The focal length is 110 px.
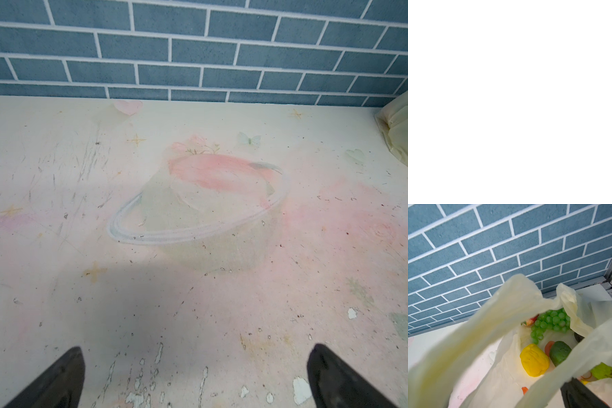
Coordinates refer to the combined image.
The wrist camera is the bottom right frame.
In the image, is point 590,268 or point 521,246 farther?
point 590,268

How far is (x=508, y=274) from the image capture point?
37.4 cm

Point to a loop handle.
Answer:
[594, 350]

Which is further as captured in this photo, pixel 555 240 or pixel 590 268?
pixel 590 268

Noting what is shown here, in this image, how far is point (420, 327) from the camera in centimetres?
52.2

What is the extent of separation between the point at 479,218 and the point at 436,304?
32.2cm

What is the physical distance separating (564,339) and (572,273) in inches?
8.57

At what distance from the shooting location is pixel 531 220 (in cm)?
27.1

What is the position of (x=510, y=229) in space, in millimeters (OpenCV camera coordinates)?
(0, -168, 277)

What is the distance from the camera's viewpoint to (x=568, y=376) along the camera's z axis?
0.278 ft

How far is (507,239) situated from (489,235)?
4.7cm

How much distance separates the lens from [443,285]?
1.193 ft

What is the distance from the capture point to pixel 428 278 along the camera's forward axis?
0.34m

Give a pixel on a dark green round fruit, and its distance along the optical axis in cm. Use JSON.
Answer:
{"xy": [560, 353], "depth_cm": 28.4}

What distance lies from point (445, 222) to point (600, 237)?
391 mm

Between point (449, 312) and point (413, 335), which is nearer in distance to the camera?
point (449, 312)

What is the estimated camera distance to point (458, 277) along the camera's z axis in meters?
0.35

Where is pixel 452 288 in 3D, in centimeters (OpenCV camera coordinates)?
(-19.3, -5.4, 37.7)

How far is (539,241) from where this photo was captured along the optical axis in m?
0.31
